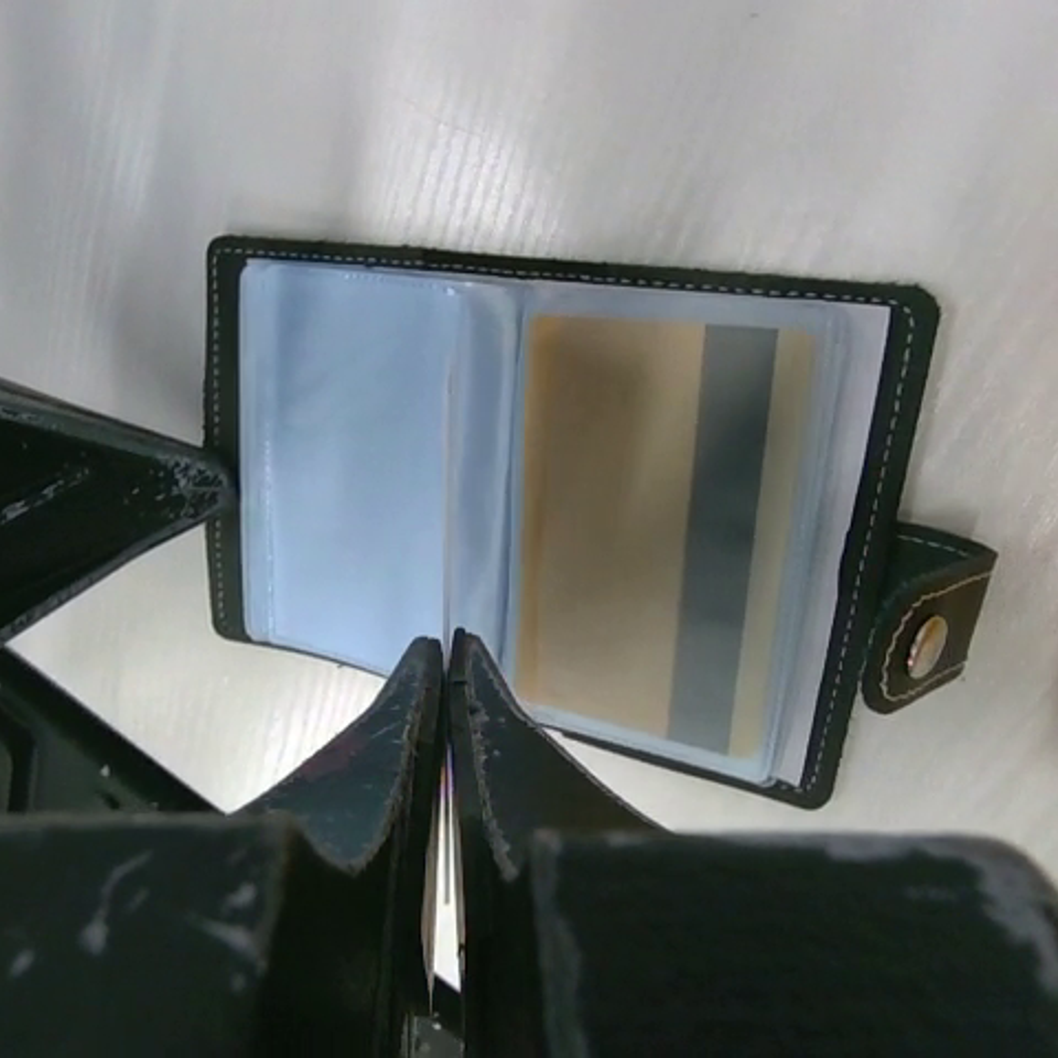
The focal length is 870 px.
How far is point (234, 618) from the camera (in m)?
0.233
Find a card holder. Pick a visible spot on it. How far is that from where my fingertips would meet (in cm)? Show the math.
Where the fingertips would meet: pixel (450, 653), depth ≈ 14.9 cm
Card holder: pixel (620, 472), depth ≈ 16.9 cm
Ahead = object depth - fingertip depth = 16.9 - 14.9 = 2.0 cm
Right of the fingertips ≈ 3.3 cm
Down from the fingertips ≈ -3.3 cm
Straight-line distance = sqrt(ahead^2 + right^2 + down^2) = sqrt(2.0^2 + 3.3^2 + (-3.3)^2) = 5.1 cm
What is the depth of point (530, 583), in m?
0.184
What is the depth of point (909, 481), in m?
0.155
